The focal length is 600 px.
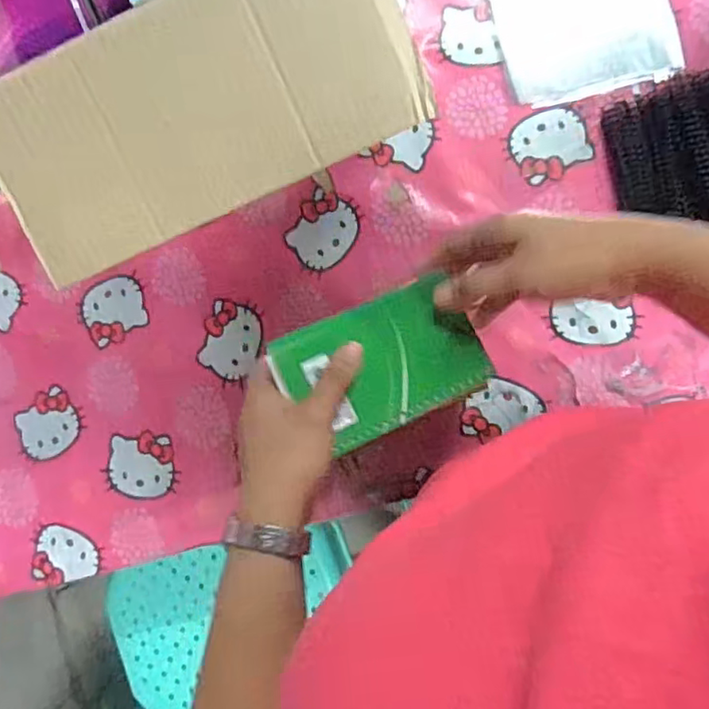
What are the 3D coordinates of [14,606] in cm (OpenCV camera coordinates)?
(-68.8, 50.2, 124.9)

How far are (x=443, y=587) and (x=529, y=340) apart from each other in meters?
0.407

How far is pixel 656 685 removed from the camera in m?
0.176

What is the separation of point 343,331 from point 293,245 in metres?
0.267

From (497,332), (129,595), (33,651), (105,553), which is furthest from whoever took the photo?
(33,651)

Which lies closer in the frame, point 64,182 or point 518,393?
point 64,182

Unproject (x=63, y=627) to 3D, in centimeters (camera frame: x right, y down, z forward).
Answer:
(-64.1, 59.3, 136.3)

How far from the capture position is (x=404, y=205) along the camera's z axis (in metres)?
0.637

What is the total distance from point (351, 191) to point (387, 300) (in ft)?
0.882

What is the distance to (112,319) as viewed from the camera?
2.249ft

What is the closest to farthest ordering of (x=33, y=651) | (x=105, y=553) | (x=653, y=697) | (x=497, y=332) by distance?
(x=653, y=697) < (x=497, y=332) < (x=105, y=553) < (x=33, y=651)

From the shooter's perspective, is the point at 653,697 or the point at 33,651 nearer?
the point at 653,697

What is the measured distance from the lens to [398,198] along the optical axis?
0.638m

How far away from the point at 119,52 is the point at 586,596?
1.309 ft

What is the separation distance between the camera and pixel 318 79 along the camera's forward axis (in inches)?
15.07

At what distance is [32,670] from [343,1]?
139.7 cm

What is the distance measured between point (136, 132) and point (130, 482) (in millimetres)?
421

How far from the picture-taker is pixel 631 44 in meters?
0.600

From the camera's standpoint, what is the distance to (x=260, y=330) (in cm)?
66.6

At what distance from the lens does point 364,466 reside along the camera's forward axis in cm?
64.3

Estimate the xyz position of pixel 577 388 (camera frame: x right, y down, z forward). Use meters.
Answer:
(0.222, 0.031, 0.612)

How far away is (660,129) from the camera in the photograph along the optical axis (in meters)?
0.573

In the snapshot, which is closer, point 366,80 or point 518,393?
point 366,80
